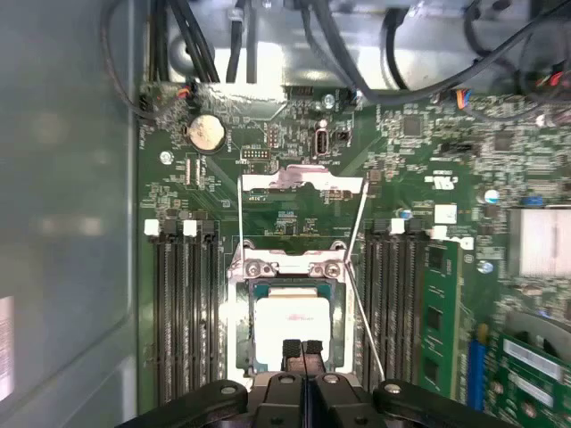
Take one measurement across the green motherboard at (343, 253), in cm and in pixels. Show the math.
True span ≈ 25.3 cm
Opposite edges: (138, 246), (560, 262)
Span in pixels = √((560 - 138)² + (262 - 246)²) = 422 px
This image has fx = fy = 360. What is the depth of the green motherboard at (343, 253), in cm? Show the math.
Distance = focal length · true span / span in pixels = 360 · 25.3 / 422 = 21.6 cm
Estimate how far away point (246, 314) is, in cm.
20.9
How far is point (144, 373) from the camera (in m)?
0.208
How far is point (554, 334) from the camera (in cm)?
16.5
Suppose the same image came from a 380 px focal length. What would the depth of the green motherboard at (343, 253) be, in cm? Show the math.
Distance = focal length · true span / span in pixels = 380 · 25.3 / 422 = 22.8 cm
